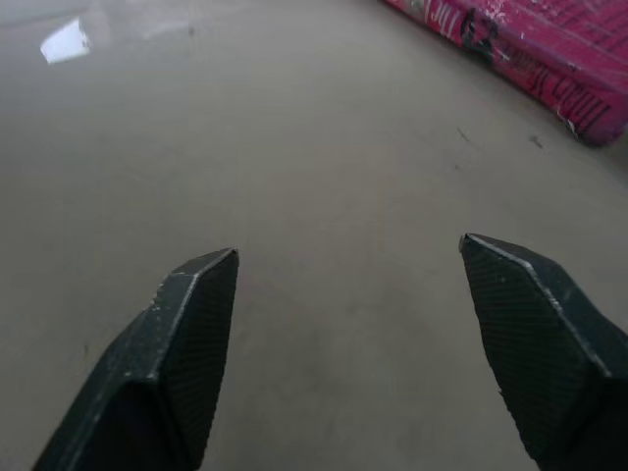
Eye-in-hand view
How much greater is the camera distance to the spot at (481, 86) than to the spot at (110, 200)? 0.075 m
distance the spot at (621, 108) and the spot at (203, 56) 0.205 m
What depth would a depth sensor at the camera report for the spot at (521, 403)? 0.073 m
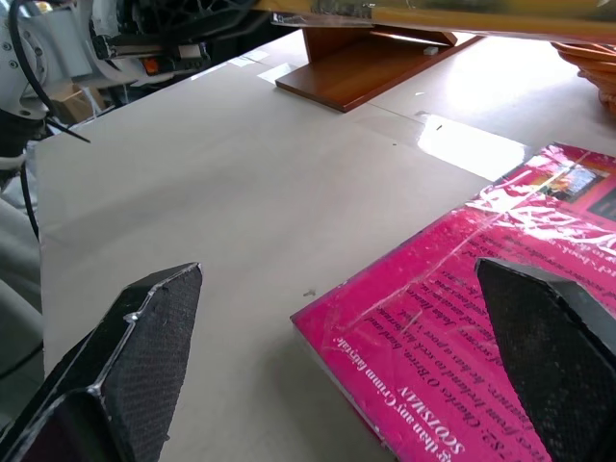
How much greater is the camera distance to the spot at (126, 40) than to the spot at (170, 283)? 0.161 m
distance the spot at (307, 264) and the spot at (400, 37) 0.454 m
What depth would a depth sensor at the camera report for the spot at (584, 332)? 0.063 m
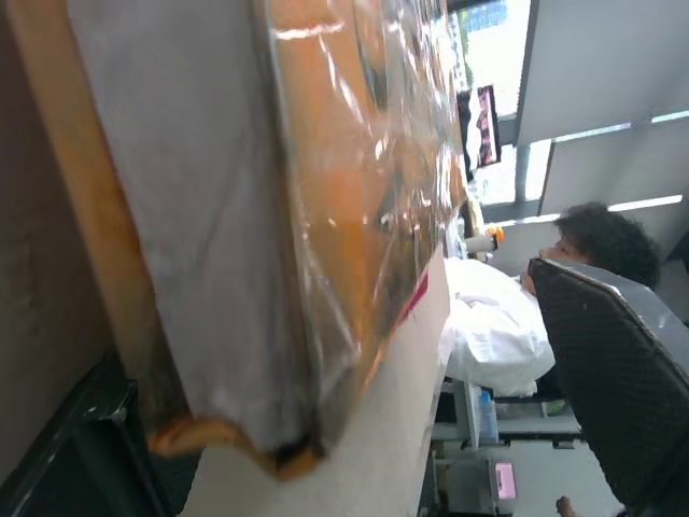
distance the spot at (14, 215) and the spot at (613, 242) 1.059 m
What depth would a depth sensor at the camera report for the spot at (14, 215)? 0.061 m
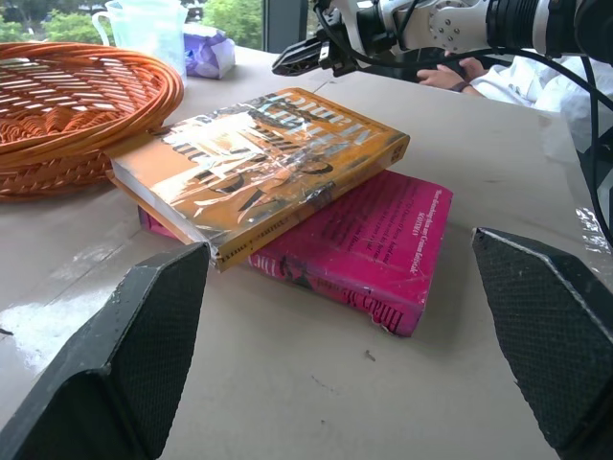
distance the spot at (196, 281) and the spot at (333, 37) 0.367 m
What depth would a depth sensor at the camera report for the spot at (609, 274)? 0.298 m
